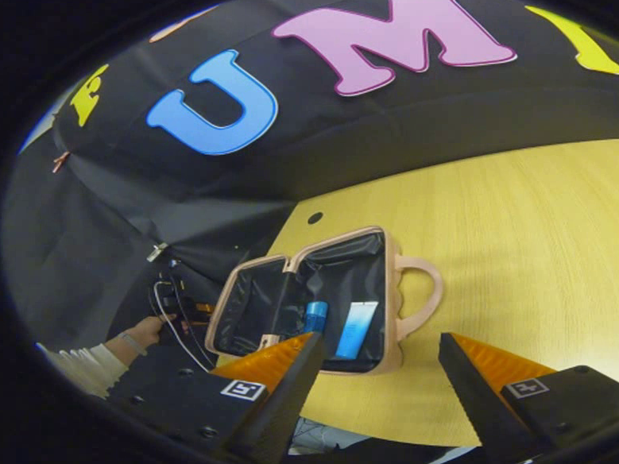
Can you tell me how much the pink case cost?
No, I can't tell its price from the photo.
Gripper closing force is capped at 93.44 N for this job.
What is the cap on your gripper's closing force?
93.44 N
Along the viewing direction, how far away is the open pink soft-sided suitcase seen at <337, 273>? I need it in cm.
47.5 centimetres
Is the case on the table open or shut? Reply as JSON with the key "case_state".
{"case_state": "open"}
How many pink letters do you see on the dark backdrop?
I see one pink letter, an M.
